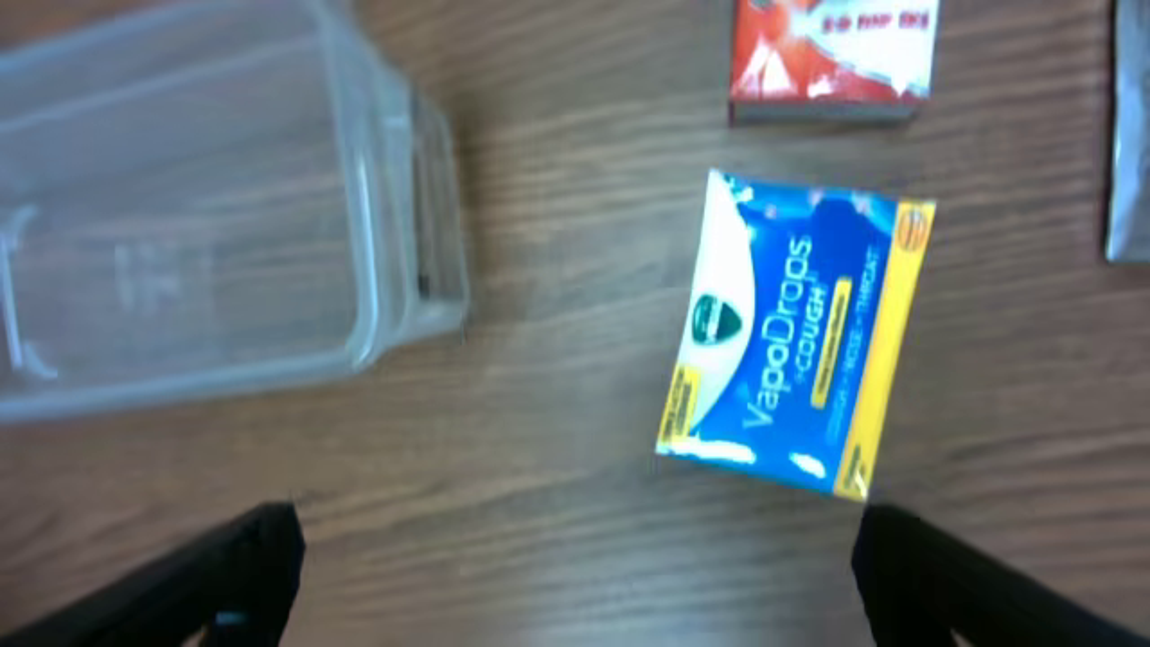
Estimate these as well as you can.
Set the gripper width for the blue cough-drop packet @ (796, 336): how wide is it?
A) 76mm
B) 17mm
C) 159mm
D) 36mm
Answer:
A) 76mm
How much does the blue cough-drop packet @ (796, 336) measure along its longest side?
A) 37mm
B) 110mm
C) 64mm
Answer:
B) 110mm
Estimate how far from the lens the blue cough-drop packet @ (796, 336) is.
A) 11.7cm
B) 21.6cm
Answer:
B) 21.6cm
